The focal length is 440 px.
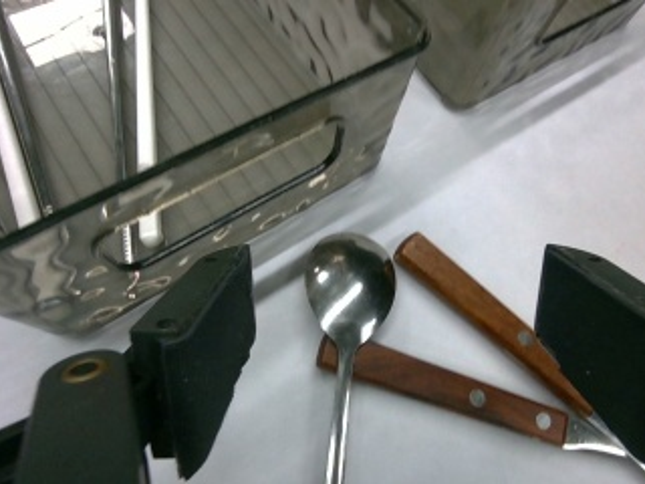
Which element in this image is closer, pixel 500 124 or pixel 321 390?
pixel 321 390

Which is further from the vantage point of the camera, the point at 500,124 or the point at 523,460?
the point at 500,124

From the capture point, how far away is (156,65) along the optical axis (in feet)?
0.717

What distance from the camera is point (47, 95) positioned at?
0.208 m

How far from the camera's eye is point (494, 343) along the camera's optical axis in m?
0.177

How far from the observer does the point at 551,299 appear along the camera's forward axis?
0.089 meters

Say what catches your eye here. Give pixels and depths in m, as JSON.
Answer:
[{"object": "metal spoon", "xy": [351, 303], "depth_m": 0.168}]

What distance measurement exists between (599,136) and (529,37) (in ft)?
0.246

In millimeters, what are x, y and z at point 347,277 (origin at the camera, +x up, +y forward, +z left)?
(-14, 172, -10)

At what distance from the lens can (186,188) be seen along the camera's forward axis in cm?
12.7

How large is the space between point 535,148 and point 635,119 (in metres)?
0.069

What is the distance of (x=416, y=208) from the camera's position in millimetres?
199

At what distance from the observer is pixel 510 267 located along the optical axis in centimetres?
19.1

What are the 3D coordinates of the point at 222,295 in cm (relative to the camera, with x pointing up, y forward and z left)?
(-1.0, 8.3, 1.8)

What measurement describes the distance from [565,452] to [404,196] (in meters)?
0.124

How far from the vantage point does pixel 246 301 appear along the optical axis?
98 mm

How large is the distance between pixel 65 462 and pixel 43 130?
0.191m

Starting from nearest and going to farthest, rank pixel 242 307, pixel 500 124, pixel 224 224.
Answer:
pixel 242 307
pixel 224 224
pixel 500 124
